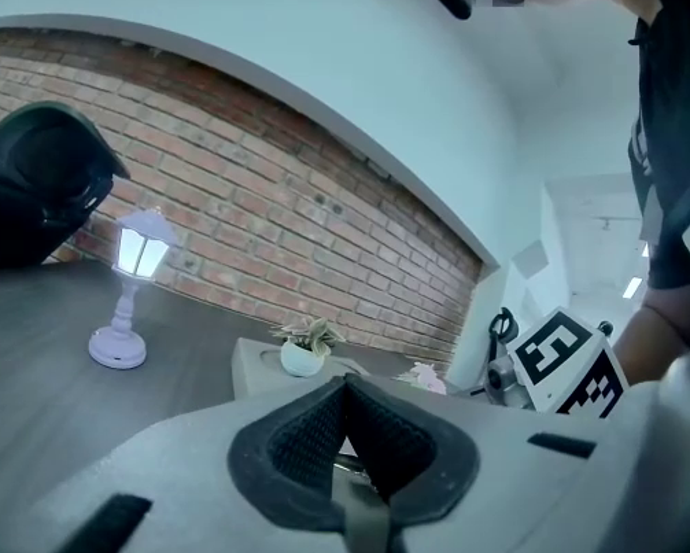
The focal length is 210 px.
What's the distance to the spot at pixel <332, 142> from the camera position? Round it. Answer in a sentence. In camera coordinates, the spot at pixel <332, 142> has a depth of 65 centimeters.
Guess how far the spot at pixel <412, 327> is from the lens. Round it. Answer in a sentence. The spot at pixel <412, 327> appears at a camera distance of 94 centimeters.
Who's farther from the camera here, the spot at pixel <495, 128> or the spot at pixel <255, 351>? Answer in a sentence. Depth comparison of the spot at pixel <495, 128> and the spot at pixel <255, 351>: the farther is the spot at pixel <495, 128>.
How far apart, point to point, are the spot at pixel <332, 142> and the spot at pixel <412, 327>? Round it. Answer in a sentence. The spot at pixel <412, 327> lies at a distance from the spot at pixel <332, 142> of about 84 centimeters.
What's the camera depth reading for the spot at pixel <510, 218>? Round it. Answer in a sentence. The distance from the camera to the spot at pixel <510, 218> is 110 centimeters.
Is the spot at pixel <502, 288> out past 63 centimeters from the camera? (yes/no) Yes.
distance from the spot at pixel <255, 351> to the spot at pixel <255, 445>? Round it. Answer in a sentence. The spot at pixel <255, 445> lies at a distance from the spot at pixel <255, 351> of about 26 centimeters.
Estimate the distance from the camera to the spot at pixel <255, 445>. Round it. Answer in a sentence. The camera sees the spot at pixel <255, 445> at a depth of 5 centimeters.
